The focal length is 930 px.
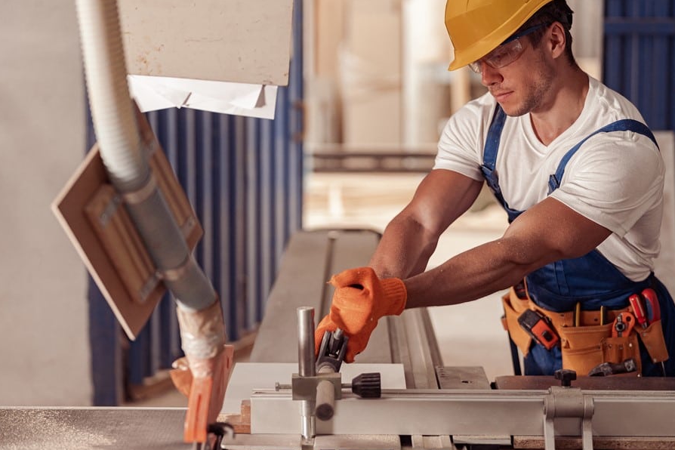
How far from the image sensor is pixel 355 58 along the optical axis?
9359mm

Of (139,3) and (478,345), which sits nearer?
(139,3)

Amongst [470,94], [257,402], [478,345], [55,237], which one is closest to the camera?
[257,402]

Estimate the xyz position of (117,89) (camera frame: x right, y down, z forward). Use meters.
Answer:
(-0.28, -0.17, 1.16)

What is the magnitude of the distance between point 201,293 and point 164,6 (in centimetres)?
95

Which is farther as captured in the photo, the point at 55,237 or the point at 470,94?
the point at 470,94

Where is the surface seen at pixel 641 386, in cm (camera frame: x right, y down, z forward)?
(66, 35, 201)

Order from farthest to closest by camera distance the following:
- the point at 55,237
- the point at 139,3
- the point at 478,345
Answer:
the point at 478,345 > the point at 55,237 > the point at 139,3

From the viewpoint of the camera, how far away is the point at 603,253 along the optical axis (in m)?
2.40

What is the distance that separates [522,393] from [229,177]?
11.3 ft

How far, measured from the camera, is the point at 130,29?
2104 millimetres

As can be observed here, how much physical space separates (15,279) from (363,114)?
6.06 metres

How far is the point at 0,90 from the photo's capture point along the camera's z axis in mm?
3803

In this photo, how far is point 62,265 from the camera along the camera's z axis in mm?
3990

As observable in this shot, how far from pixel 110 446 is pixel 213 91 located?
2.79 ft

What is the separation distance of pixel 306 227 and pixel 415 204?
5.47m

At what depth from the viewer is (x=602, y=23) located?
443 cm

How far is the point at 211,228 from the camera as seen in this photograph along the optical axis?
16.2ft

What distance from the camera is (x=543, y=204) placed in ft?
6.95

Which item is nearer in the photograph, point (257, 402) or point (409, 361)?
point (257, 402)

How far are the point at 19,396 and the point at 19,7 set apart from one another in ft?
5.46

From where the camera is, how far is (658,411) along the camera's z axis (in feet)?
5.80

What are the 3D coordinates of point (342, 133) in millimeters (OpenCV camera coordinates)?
(55, -1012, 10195)
